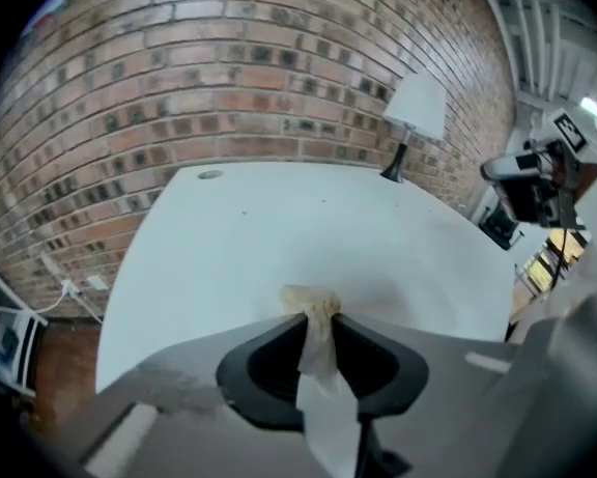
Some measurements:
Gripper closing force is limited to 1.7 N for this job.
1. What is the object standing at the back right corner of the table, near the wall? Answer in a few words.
A lamp with a white shade
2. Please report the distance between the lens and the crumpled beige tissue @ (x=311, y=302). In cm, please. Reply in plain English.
The crumpled beige tissue @ (x=311, y=302) appears at a camera distance of 12.0 cm.
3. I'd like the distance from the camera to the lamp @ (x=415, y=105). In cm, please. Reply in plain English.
The lamp @ (x=415, y=105) has a depth from the camera of 29.2 cm.
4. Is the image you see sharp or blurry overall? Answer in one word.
Blurry
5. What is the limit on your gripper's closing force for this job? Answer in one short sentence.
My gripper's closing force is limited to 1.7 N.
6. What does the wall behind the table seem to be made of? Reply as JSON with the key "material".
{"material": "brick"}
